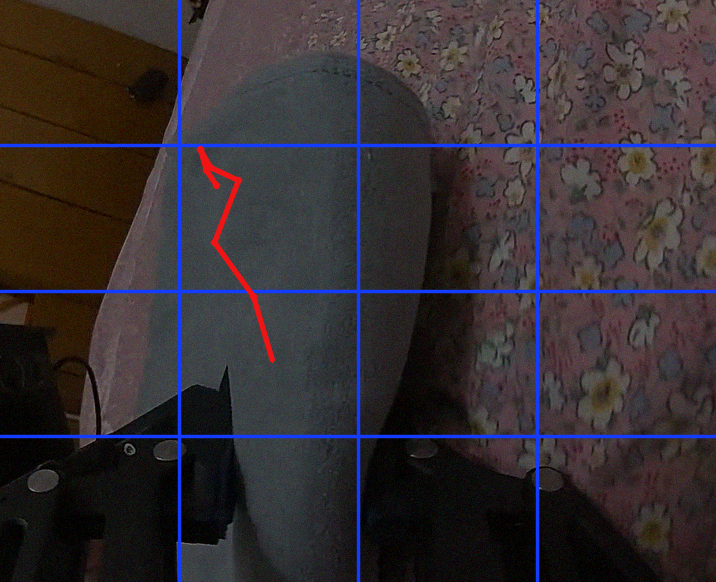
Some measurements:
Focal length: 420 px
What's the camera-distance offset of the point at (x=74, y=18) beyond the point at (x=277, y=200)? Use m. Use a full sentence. Relative to the point at (x=277, y=200), the point at (x=74, y=18) is further back by 1.88 metres.
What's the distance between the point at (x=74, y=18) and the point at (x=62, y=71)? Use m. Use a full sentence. The straight-line distance between the point at (x=74, y=18) and the point at (x=62, y=71) is 0.51 metres.
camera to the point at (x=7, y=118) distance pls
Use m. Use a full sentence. The camera is separated from the point at (x=7, y=118) by 1.65 metres.
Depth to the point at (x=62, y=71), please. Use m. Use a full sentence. From the viewpoint of this photo, the point at (x=62, y=71) is 1.90 metres away.
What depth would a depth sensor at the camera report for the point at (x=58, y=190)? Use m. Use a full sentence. The range from the camera to the point at (x=58, y=190) is 1.82 metres.
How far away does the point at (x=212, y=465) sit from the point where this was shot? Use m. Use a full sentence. The depth at the point at (x=212, y=465) is 0.08 metres.
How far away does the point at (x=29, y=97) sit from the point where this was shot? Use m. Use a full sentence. The point at (x=29, y=97) sits 1.75 metres from the camera.
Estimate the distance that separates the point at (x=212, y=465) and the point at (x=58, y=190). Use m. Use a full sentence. Going straight from the point at (x=212, y=465) to the point at (x=58, y=190) covers 2.40 metres.
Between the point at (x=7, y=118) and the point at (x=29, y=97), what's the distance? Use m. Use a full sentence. The vector from the point at (x=7, y=118) to the point at (x=29, y=97) has a length of 0.21 metres.
